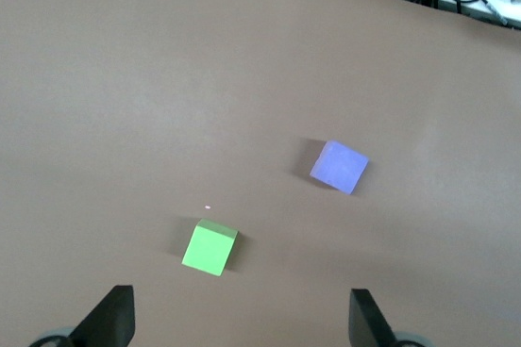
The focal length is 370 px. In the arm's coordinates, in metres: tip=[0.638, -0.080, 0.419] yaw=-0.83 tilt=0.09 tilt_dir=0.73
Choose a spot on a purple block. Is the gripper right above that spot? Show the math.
Purple block: at (339, 167)
Spot straight below the gripper: (259, 209)
Offset right in the image: about 0.116 m
Offset up in the image: about 0.065 m
Image right, in the arm's axes = (cos(yaw), sin(yaw)) = (cos(-0.83), sin(-0.83)) = (0.675, -0.738)
Image up, in the arm's axes = (-sin(yaw), cos(yaw)) = (0.738, 0.675)
Move = offset right * image right + offset up * image up = 0.116 * (0.675, -0.738) + 0.065 * (0.738, 0.675) = (0.126, -0.042) m
Target = tip + move = (0.638, -0.080) + (0.126, -0.042) = (0.764, -0.122) m
Length of the move = sqrt(0.126^2 + (-0.042)^2) = 0.133 m
Lined up (within 0.02 m)? 0.133 >= 0.02, so no
